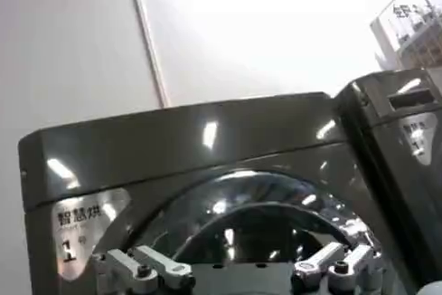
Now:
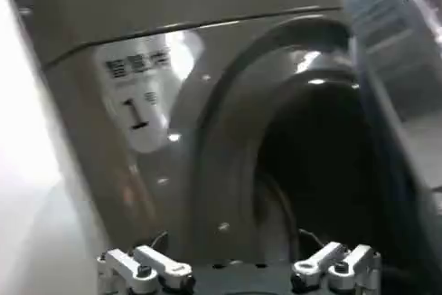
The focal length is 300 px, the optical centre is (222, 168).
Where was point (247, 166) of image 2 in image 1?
hidden
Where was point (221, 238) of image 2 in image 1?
out of view
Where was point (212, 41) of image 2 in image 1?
[136, 195]
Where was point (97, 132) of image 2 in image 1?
[43, 261]
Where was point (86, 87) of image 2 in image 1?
[43, 230]
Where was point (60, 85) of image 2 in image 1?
[30, 226]
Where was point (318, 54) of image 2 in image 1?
[228, 202]
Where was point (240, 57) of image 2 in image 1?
[158, 207]
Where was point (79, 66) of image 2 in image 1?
[42, 215]
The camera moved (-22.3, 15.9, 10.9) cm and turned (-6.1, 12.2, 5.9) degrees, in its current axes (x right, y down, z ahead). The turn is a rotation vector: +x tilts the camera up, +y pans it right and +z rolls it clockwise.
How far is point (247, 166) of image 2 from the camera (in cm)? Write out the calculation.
In image 1: hidden, so can't triangulate
Depth by eye ≈ 34.0 cm
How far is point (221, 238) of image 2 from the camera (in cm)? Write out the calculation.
In image 1: out of view, so can't triangulate
Depth by eye ≈ 31.3 cm
